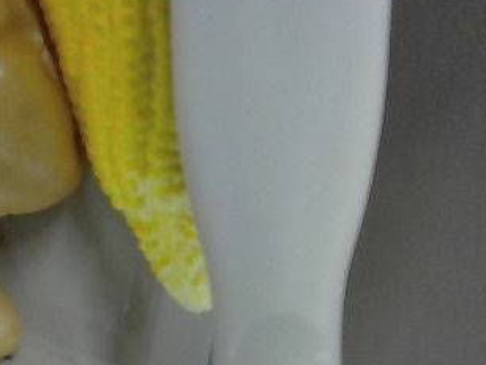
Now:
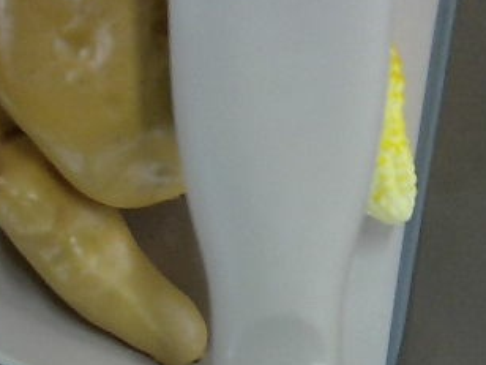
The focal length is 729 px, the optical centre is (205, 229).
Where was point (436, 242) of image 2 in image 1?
hidden
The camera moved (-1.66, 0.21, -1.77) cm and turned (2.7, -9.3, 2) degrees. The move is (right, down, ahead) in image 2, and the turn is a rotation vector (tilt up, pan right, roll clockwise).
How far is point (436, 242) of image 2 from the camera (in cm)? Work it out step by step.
In image 1: hidden, so can't triangulate
Depth ≈ 21.3 cm
